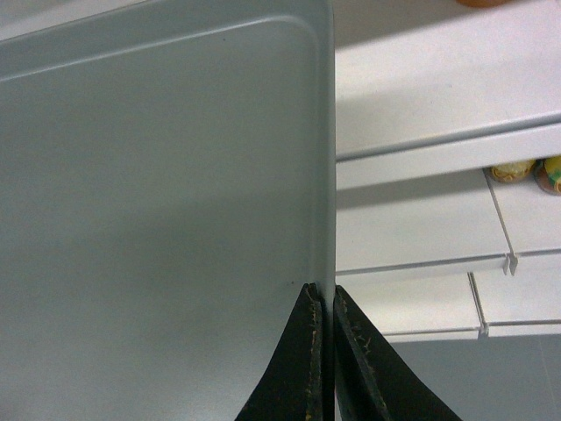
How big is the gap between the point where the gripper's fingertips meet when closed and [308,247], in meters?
0.02

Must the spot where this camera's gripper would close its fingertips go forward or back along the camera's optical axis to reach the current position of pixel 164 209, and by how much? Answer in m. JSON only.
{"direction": "forward", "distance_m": 0.035}

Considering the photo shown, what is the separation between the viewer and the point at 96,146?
0.526 ft

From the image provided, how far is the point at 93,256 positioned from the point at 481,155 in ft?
0.87

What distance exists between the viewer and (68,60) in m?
0.19

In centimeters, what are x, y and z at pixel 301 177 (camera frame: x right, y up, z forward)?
(0.5, 1.4, 12.6)

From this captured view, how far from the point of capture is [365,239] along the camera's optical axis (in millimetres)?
565

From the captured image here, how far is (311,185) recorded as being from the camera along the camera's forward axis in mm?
123

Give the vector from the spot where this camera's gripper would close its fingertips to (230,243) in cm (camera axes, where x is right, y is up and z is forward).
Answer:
(-2.9, 1.4, 2.1)

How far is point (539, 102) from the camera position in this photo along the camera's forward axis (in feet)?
0.87

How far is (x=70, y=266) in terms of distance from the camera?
13.6 cm

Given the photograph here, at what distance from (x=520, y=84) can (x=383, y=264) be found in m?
0.32

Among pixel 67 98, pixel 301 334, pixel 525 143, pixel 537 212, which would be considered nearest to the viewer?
pixel 301 334

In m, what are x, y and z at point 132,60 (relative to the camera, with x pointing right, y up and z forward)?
(-0.079, 0.080, 0.180)

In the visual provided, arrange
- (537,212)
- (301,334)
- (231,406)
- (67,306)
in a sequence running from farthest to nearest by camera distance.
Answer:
1. (537,212)
2. (67,306)
3. (231,406)
4. (301,334)

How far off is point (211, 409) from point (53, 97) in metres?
0.18

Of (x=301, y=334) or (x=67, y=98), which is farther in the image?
(x=67, y=98)

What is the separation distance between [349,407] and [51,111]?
0.20m

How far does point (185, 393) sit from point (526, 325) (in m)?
0.76

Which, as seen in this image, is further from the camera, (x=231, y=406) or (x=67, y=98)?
(x=67, y=98)

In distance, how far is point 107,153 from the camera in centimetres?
15.7

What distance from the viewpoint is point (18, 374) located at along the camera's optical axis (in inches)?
4.87

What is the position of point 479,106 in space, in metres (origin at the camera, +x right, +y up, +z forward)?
(0.151, 0.087, 0.278)

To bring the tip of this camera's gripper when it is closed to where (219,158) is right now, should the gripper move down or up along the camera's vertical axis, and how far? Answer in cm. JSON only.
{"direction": "up", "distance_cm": 4.6}

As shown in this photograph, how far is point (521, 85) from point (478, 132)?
0.173ft

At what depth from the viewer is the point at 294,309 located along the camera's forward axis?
86 mm

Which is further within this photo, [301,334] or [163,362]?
[163,362]
